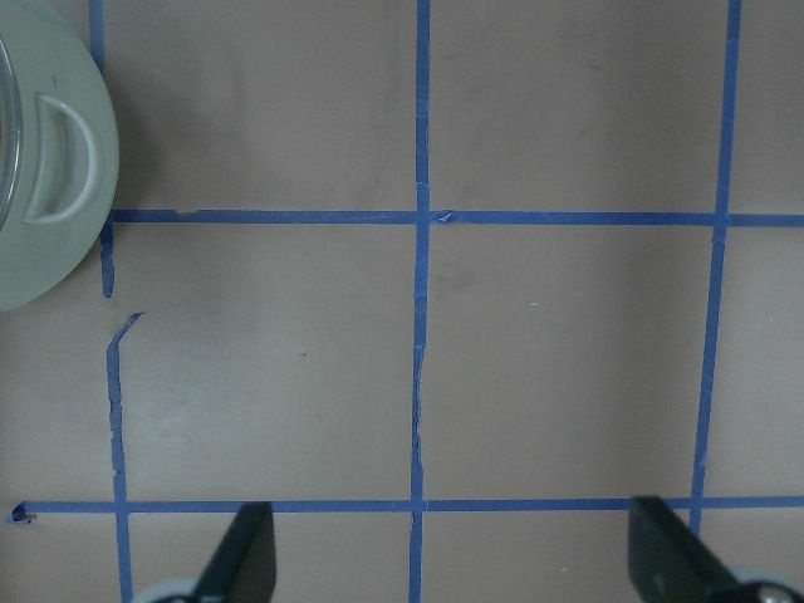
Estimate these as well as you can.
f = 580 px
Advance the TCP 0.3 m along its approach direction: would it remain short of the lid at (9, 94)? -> Nope
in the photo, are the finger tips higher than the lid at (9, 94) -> Nope.
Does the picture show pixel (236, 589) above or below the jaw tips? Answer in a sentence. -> Pixel (236, 589) appears below the jaw tips in the picture.
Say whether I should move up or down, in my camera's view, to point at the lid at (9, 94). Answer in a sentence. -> For pointing at the lid at (9, 94), the required shift in the wrist image is up.
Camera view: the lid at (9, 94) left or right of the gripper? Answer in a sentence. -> Relative to the gripper, the lid at (9, 94) is on the left.
